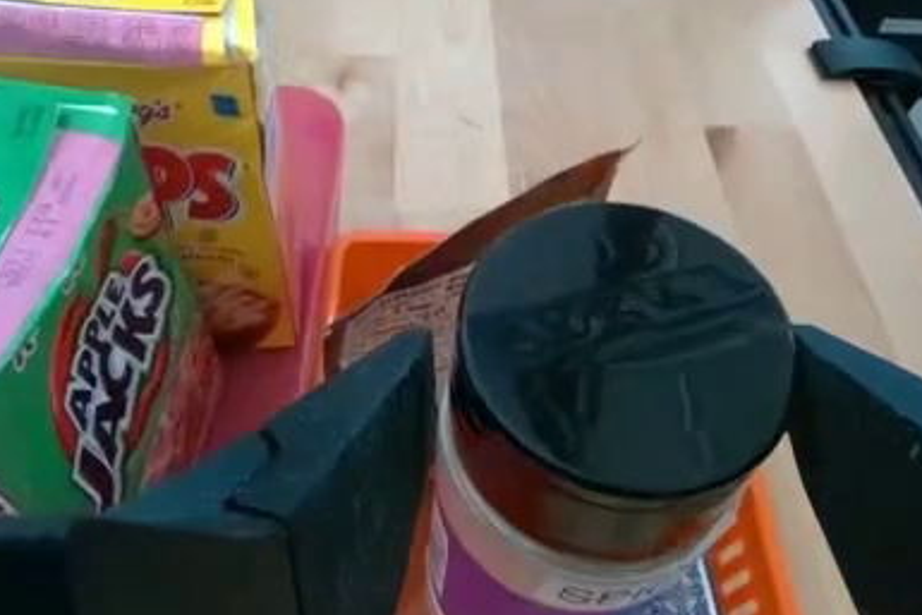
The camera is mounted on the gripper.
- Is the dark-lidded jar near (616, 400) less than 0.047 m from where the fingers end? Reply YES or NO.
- YES
